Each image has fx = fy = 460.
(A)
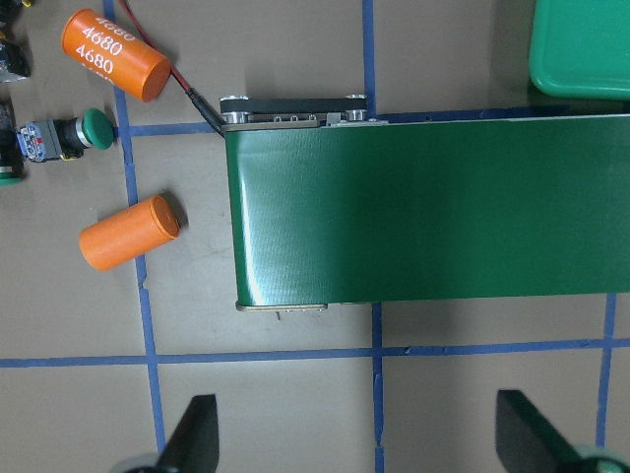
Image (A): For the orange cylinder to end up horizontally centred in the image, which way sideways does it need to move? Right
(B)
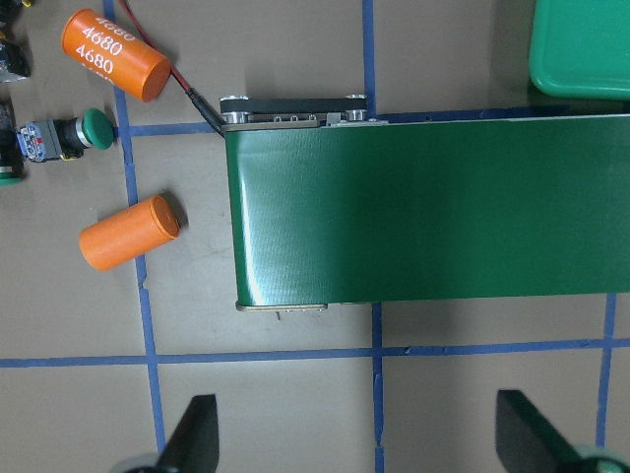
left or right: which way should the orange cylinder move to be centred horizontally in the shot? Right
